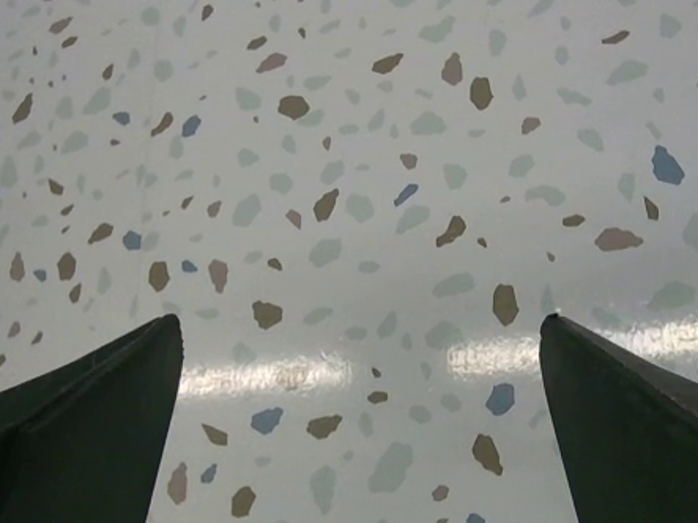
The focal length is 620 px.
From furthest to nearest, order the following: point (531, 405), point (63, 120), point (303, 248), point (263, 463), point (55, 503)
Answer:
1. point (63, 120)
2. point (303, 248)
3. point (263, 463)
4. point (531, 405)
5. point (55, 503)

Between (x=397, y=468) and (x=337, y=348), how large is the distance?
6.7 cm

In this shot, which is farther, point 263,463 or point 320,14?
point 320,14

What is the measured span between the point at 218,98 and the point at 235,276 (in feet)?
0.397

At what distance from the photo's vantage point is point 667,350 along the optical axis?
0.893 feet

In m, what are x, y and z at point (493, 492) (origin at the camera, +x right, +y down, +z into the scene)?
(0.066, 0.105, 0.279)

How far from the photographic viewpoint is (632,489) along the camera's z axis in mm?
97

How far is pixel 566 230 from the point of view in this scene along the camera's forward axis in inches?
11.88

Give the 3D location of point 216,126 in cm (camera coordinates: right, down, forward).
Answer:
(-8.3, -8.4, 39.0)

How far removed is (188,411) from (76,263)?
12.9 centimetres

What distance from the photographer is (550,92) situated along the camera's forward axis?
0.325 meters

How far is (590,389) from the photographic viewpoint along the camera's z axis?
116 mm

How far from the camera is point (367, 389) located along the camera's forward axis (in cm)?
31.1

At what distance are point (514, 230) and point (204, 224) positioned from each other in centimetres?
18.1

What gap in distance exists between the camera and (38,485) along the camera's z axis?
8.6 centimetres

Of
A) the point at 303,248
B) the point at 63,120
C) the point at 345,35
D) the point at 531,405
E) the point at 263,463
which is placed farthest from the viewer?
the point at 63,120

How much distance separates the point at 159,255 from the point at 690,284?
0.943ft

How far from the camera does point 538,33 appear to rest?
337mm

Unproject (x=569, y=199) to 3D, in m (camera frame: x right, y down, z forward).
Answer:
(0.110, -0.031, 0.305)

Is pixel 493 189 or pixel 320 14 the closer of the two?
pixel 493 189

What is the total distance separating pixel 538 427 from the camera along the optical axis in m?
0.281

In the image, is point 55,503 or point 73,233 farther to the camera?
point 73,233

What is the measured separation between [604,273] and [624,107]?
8.8 cm
